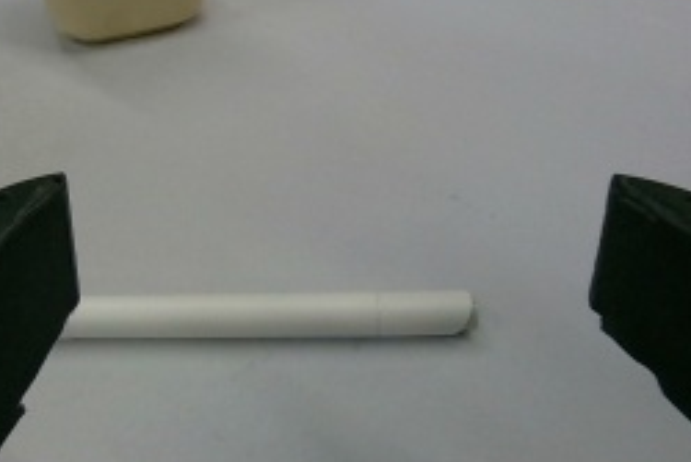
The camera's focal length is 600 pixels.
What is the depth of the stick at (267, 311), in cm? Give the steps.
Actual size ≈ 1.3 cm
Endpoints: (267, 293), (268, 337)
Size in pixels = sqrt((268 - 267)^2 + (337 - 293)^2) = 44 px
Distance = focal length * actual size / size in pixels = 600 * 1.3 / 44 = 17.7 cm
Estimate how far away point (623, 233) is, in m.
0.087
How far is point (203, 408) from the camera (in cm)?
16.1
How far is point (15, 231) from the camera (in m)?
0.076
